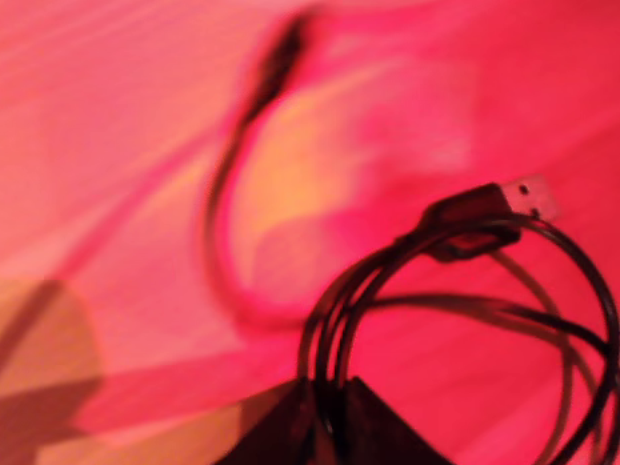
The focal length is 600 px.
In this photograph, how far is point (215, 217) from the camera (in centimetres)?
14.2

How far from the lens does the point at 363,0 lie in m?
0.151

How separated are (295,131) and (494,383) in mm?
82

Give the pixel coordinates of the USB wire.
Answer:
(471, 224)

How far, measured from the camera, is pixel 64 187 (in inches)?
5.28

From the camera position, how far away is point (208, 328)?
14.0 centimetres

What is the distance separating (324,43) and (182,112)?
39 mm

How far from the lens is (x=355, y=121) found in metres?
0.152

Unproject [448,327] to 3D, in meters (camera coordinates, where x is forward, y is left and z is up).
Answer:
(0.152, -0.035, -0.024)

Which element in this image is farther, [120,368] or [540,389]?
[540,389]

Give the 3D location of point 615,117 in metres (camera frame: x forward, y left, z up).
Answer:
(0.172, -0.086, 0.032)

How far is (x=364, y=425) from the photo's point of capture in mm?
105

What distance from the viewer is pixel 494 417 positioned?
0.152 metres

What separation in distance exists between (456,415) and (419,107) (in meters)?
0.079

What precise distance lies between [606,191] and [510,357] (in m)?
0.056

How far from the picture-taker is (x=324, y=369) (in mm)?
139

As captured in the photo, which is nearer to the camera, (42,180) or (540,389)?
(42,180)
